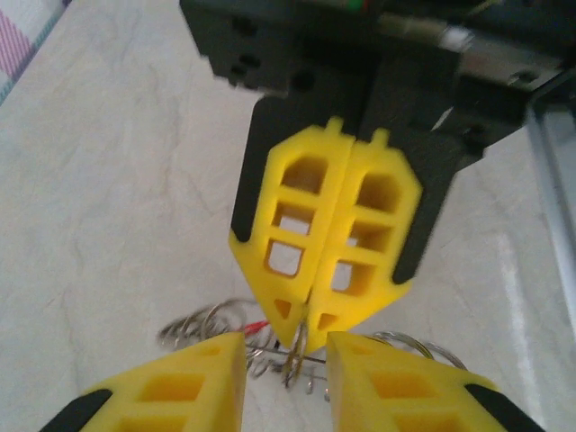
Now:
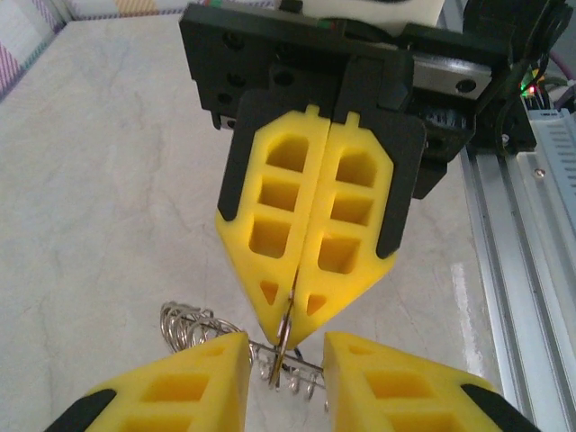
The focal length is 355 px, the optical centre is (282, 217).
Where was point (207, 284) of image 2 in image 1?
[234, 273]
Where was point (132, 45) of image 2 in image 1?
[144, 12]
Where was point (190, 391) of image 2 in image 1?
on the gripper
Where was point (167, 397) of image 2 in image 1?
on the gripper
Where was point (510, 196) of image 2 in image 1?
out of view
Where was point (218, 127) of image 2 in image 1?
[234, 91]
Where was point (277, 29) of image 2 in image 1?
moved
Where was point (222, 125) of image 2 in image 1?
[239, 87]
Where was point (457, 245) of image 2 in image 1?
[524, 223]
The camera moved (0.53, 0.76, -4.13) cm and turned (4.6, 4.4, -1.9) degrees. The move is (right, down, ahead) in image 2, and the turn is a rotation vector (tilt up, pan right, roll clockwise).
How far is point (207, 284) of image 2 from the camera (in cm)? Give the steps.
Same point in image 1: (234, 273)
Lens distortion: small
With the camera's turn undone = (234, 273) rotated by (-4.6, -4.4, 1.9) degrees = (202, 302)
Disparity in y = 302 - 284 = 18 px
Pixels from centre = 302 - 217 = 85 px
Depth = (focal length × move down - pixels from centre × move ahead) / disparity = (355 × 0.76 - 85 × (-4.13)) / 18 = (269.8 - (-351.05)) / 18 = 620.85 / 18 = 34.5 cm
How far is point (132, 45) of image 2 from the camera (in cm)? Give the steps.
Same point in image 1: (144, 12)
Lens distortion: small
With the camera's turn undone = (144, 12) rotated by (-4.6, -4.4, 1.9) degrees = (125, 38)
Disparity in x = 125 - 132 = -7 px, too small to triangulate
Depth by eye ≈ 63.6 cm
